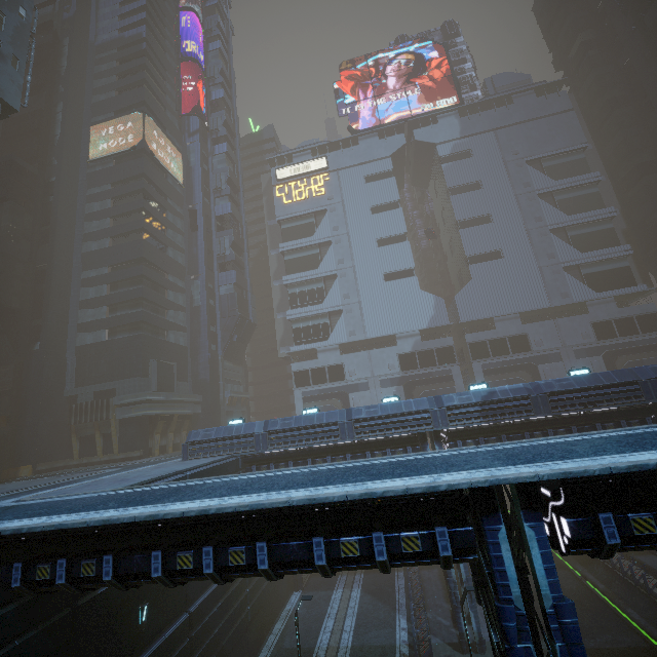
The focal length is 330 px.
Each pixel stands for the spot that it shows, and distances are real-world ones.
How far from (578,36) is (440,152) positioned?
3045cm

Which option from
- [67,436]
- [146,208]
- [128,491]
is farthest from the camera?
[146,208]

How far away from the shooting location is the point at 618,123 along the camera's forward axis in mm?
48812

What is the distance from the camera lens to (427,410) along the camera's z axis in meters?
21.1

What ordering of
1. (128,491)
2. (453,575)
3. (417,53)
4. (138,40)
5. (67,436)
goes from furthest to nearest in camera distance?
(417,53), (138,40), (67,436), (453,575), (128,491)

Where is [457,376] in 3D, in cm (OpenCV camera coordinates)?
(1781, 660, 4541)

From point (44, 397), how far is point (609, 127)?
83.8 m

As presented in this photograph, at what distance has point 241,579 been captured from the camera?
2009 cm

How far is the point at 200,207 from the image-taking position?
5075 cm

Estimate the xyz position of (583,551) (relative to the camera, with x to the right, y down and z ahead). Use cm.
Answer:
(518, 453, 667)

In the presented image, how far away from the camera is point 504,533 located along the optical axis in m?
6.73

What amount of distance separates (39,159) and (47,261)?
1442 centimetres

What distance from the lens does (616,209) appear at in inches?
1944

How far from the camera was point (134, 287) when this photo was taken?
3925 cm

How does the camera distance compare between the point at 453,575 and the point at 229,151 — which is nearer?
the point at 453,575

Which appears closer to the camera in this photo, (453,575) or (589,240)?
(453,575)

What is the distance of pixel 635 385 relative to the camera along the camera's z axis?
1930 centimetres

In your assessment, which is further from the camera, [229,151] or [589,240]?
[229,151]

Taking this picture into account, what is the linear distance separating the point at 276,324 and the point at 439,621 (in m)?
42.6

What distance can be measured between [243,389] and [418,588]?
3558 centimetres

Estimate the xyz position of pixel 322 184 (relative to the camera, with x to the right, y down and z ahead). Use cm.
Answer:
(-97, -2478, 5644)

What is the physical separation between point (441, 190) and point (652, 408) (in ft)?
152

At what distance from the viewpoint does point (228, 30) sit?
226 feet
